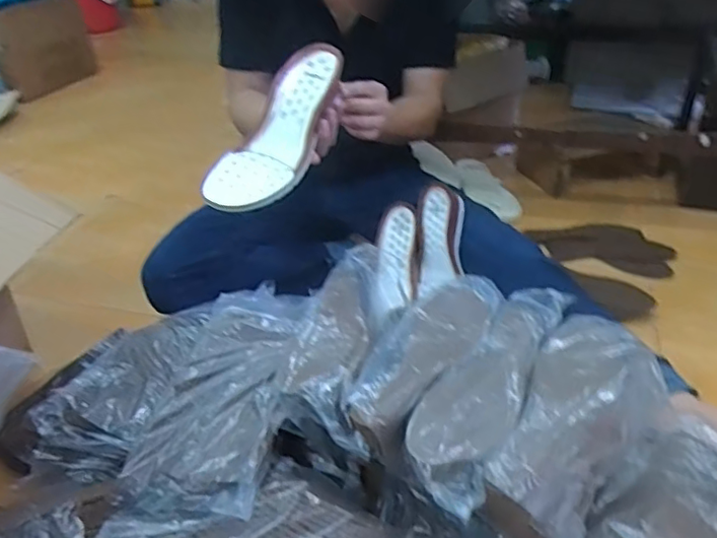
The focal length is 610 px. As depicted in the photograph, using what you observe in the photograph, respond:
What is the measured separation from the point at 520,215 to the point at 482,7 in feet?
4.076

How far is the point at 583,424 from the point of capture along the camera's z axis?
537 millimetres

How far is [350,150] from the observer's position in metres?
1.066

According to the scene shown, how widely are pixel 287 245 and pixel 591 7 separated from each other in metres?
1.528

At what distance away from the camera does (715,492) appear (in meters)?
0.612

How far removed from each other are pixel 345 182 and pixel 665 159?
84.8 centimetres

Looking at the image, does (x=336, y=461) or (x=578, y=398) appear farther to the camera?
(x=336, y=461)

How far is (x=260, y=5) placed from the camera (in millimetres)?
1003

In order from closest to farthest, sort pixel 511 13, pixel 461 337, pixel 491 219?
1. pixel 461 337
2. pixel 491 219
3. pixel 511 13

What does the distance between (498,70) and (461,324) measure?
1.025m

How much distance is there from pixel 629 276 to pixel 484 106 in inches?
23.85

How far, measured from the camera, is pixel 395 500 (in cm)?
66.6

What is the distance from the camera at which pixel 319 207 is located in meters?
1.061

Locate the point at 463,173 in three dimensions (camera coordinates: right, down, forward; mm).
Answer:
(254, -231, 1467)

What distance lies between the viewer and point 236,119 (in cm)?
107.8

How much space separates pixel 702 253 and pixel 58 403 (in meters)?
1.128

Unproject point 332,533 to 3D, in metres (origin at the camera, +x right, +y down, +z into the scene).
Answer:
(-0.025, 0.245, 0.559)

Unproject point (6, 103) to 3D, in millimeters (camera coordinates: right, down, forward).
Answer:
(-561, -264, 968)

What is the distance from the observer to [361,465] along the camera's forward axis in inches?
26.19

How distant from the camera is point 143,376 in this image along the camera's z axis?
0.746 metres

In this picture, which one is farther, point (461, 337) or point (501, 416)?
point (461, 337)

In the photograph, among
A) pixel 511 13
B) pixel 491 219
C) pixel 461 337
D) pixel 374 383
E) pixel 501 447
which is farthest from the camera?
pixel 511 13
